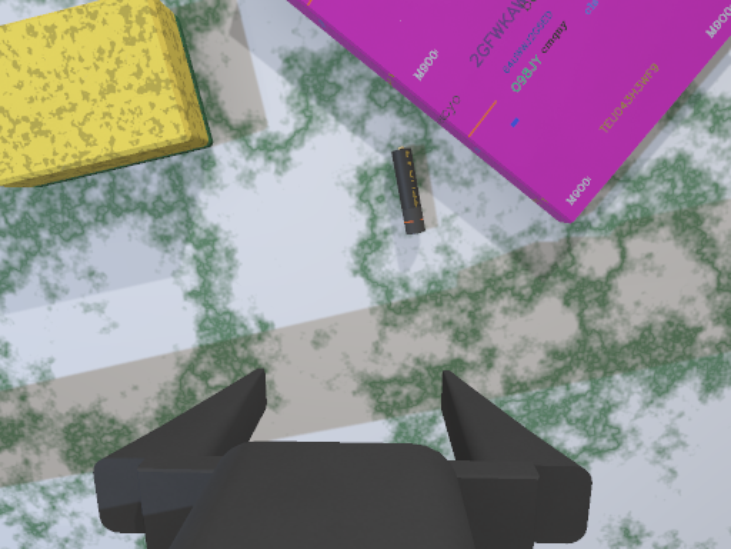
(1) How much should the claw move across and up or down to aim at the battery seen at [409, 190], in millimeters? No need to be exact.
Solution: right: 24, up: 71
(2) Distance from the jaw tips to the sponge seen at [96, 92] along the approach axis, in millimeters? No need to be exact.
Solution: 56
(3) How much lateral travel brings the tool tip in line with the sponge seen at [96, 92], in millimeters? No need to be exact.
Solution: left: 119
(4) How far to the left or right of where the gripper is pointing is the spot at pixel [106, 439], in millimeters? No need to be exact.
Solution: left: 155
